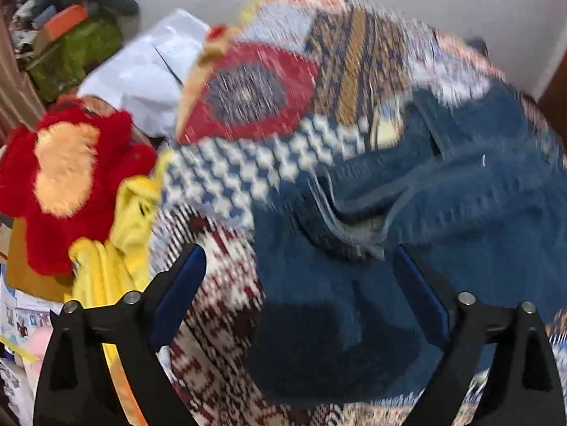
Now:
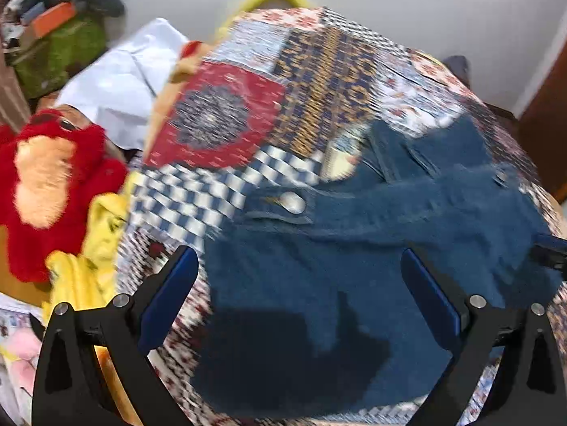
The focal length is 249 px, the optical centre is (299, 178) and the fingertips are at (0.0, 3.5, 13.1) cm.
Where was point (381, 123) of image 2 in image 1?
[423, 92]
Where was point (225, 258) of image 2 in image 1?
[275, 232]
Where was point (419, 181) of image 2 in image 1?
[466, 146]
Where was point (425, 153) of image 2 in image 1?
[467, 122]
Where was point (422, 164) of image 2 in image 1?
[465, 133]
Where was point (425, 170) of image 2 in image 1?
[470, 138]
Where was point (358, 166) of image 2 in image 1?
[407, 131]
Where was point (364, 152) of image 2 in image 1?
[407, 120]
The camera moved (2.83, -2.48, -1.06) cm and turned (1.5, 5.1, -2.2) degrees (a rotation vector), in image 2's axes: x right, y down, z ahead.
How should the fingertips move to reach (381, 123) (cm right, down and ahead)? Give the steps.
In image 1: (423, 92)
Lens distortion: too large to triangulate
Depth ≈ 26.3 cm
Right of the camera ≈ 9.2 cm
Down from the camera ≈ -6.1 cm
From the fingertips = (right, down, depth) - fingertips = (9.2, -6.1, 26.3) - (0.0, 3.5, 13.1) = (9.2, -9.6, 13.2) cm
Is that point where the fingertips would close? no
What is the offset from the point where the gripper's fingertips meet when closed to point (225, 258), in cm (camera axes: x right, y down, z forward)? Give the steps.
In image 1: (275, 232)
Lens distortion: too large to triangulate
Depth ≈ 20.2 cm
Right of the camera ≈ -6.4 cm
Down from the camera ≈ 7.0 cm
From the fingertips = (right, down, depth) - fingertips = (-6.4, 7.0, 20.2) - (0.0, 3.5, 13.1) = (-6.4, 3.5, 7.1) cm
Is that point where the fingertips would close? no
